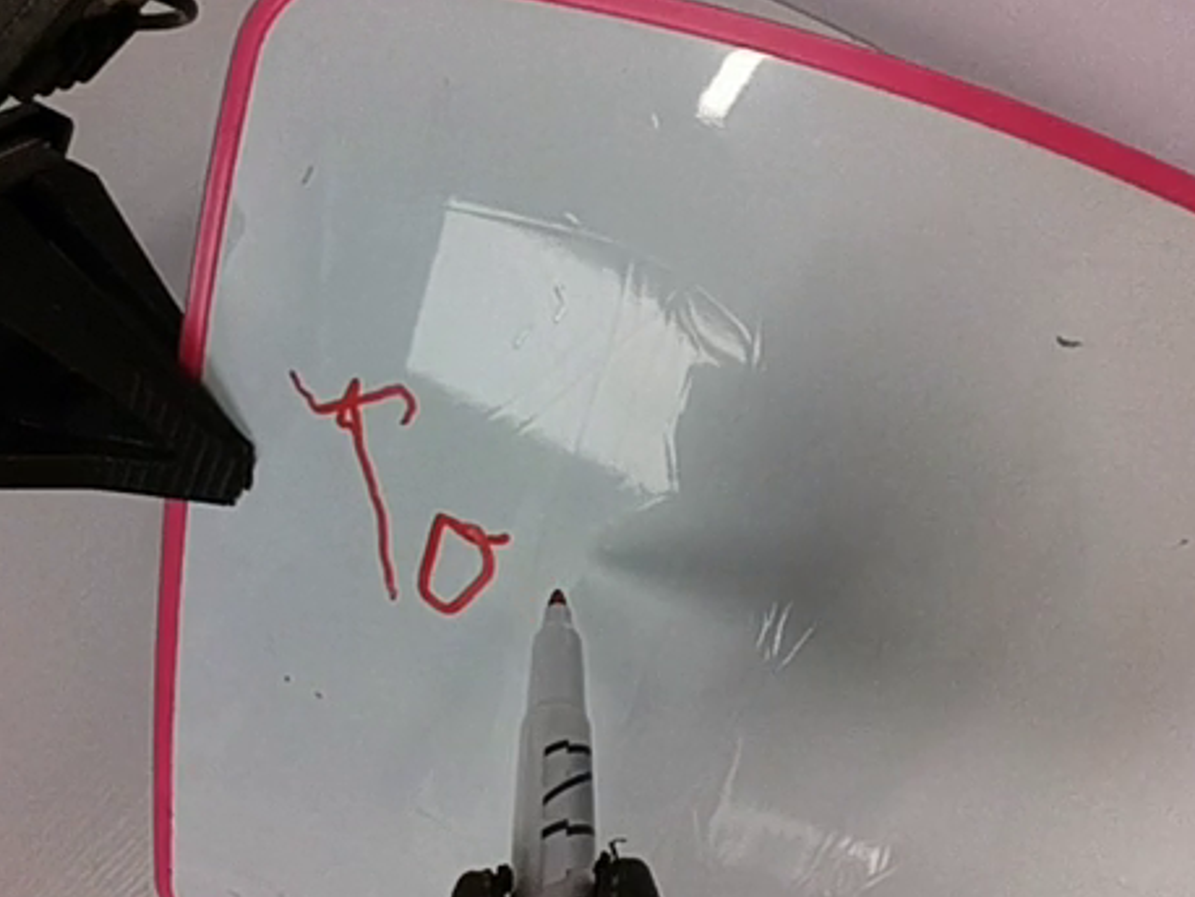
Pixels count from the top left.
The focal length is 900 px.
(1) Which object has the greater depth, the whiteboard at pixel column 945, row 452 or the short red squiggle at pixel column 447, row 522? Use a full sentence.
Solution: For the whiteboard at pixel column 945, row 452 versus the short red squiggle at pixel column 447, row 522, the deeper object is the short red squiggle.
